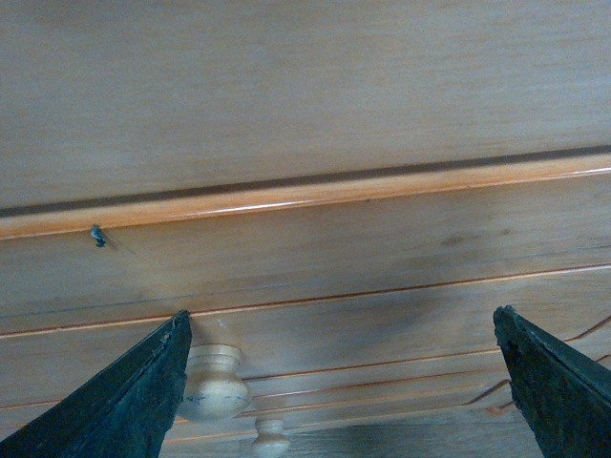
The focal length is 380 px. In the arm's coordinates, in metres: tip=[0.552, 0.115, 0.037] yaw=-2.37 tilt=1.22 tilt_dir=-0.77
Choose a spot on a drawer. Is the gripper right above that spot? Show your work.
Drawer: at (382, 325)
Where the gripper would land: (335, 318)
Offset right in the picture ≈ 0.014 m
Offset up in the picture ≈ 0.004 m
Picture right, in the arm's axes = (cos(yaw), sin(yaw)) = (cos(-2.37), sin(-2.37)) = (-0.717, -0.697)
Picture up, in the arm's axes = (-sin(yaw), cos(yaw)) = (0.697, -0.717)
Move = offset right * picture right + offset up * picture up = 0.014 * (-0.717, -0.697) + 0.004 * (0.697, -0.717) = (-0.007, -0.013) m
Goal = tip + move = (0.552, 0.115) + (-0.007, -0.013) = (0.545, 0.102) m
Distance to move = sqrt((-0.007)^2 + (-0.013)^2) = 0.015 m
Lined up (within 0.02 m)? 0.015 < 0.02, so yes
